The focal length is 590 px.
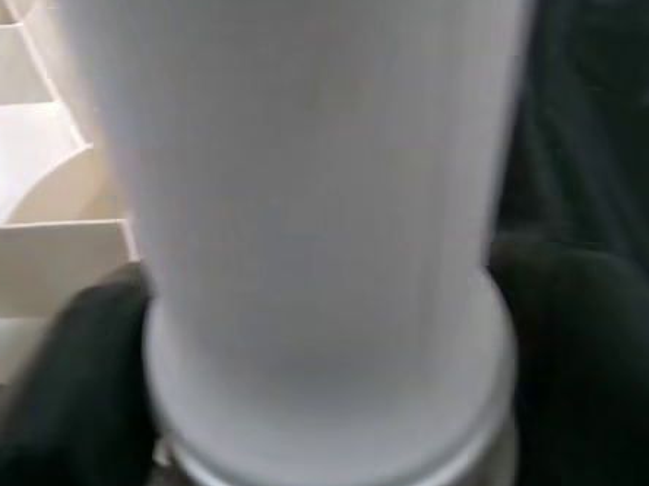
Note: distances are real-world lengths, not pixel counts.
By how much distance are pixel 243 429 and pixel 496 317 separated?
0.100 feet

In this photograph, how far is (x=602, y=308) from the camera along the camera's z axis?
6.6 centimetres

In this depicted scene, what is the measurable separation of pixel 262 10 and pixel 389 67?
12mm

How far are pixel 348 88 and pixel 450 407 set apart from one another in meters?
0.034

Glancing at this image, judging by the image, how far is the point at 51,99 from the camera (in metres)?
0.220

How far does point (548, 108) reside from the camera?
22.9 cm

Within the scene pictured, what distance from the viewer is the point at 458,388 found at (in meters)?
0.062

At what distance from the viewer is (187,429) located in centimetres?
6.4

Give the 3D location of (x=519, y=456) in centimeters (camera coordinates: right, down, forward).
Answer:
(2.2, 2.4, 7.0)

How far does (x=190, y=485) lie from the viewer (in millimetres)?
67

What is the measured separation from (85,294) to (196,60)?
3.9 centimetres

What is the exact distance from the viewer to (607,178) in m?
0.199

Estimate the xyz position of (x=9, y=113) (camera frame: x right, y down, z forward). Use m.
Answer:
(-0.120, -0.050, 0.215)

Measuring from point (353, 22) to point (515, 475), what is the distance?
5.4 cm

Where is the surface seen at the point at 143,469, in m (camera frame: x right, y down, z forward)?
(-0.021, 0.026, 0.067)

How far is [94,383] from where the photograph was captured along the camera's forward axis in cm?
6.0

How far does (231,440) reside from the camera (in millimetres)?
62
